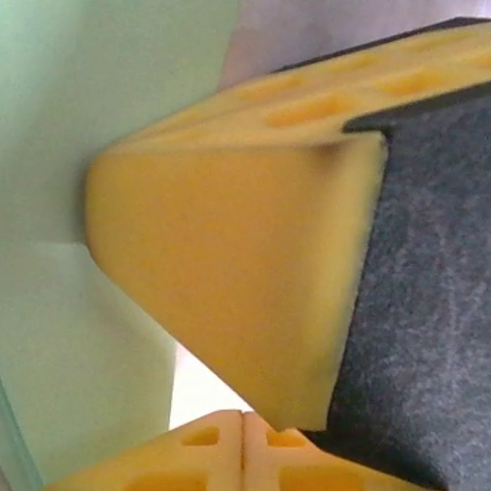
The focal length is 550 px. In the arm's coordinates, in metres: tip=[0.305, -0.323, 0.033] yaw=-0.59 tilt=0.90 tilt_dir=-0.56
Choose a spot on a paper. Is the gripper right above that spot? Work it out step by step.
Paper: pixel (73, 20)
Spot straight below the gripper: (170, 397)
Error right in the image: about -0.013 m
Error up in the image: about 0.067 m
Image right, in the arm's axes = (cos(yaw), sin(yaw)) = (cos(-0.59), sin(-0.59)) = (0.831, -0.556)
Image up, in the arm's axes = (-sin(yaw), cos(yaw)) = (0.556, 0.831)
Move = error right * image right + error up * image up = -0.013 * (0.831, -0.556) + 0.067 * (0.556, 0.831) = (0.026, 0.063) m
Goal = tip + move = (0.305, -0.323) + (0.026, 0.063) = (0.331, -0.260) m
Distance to move = sqrt(0.026^2 + 0.063^2) = 0.068 m
Lined up (within 0.02 m)? 0.068 >= 0.02, so no
